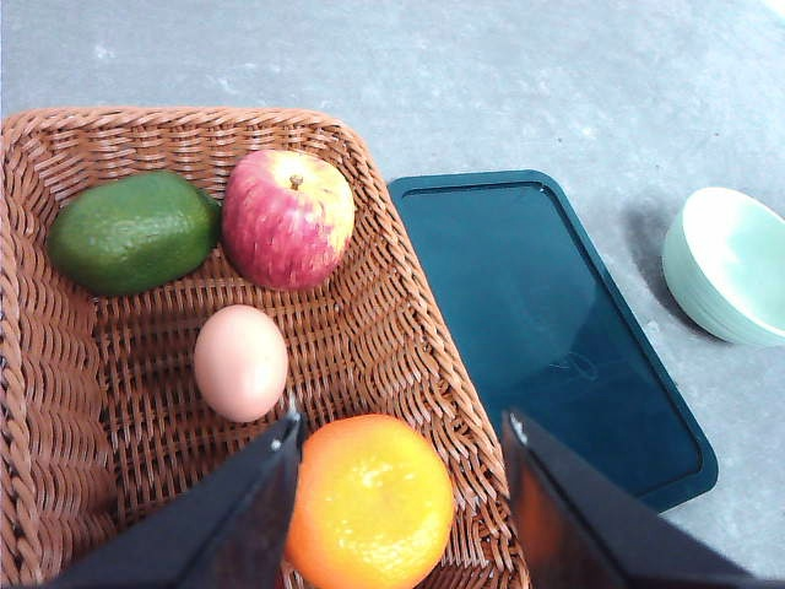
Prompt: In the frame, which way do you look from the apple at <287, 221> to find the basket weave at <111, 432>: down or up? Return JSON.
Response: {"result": "down"}

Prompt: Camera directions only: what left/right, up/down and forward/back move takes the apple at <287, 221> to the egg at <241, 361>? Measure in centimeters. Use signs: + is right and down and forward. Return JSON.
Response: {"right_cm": -1.8, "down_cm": 6.8, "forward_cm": -1.7}

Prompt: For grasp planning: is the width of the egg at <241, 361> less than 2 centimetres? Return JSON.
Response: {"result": false}

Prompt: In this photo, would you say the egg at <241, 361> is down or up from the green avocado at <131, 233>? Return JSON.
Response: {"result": "down"}

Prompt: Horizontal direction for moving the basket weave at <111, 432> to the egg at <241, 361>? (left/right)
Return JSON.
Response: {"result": "right"}

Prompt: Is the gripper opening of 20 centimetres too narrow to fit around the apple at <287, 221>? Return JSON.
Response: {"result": false}

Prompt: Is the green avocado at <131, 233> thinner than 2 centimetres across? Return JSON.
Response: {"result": false}

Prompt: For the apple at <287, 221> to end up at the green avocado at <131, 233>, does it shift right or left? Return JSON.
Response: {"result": "left"}

